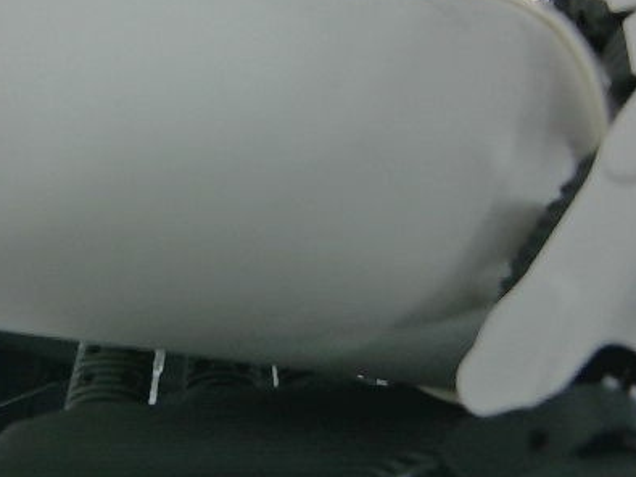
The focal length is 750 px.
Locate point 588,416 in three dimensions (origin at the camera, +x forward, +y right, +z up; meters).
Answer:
(0.074, 0.025, -0.017)

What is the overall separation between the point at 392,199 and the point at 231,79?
0.03 metres

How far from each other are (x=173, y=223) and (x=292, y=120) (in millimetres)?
20

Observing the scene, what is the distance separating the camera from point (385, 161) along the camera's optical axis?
9.7cm

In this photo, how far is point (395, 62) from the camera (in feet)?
0.33

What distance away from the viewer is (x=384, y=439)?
9.1cm

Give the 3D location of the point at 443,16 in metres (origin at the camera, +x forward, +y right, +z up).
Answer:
(0.104, 0.017, 0.031)

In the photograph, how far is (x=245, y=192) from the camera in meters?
0.09

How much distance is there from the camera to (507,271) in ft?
0.34

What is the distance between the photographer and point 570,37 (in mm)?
100

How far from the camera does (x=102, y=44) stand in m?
0.09

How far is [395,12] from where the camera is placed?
0.10 m

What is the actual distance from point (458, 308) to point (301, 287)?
0.070 feet

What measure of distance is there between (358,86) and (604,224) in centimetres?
3.4

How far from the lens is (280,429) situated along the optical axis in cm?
8.9

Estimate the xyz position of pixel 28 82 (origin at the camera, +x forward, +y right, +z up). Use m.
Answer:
(0.090, -0.036, 0.019)

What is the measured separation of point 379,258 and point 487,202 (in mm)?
15

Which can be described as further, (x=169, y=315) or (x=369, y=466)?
(x=169, y=315)

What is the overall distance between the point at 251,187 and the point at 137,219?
0.01 m
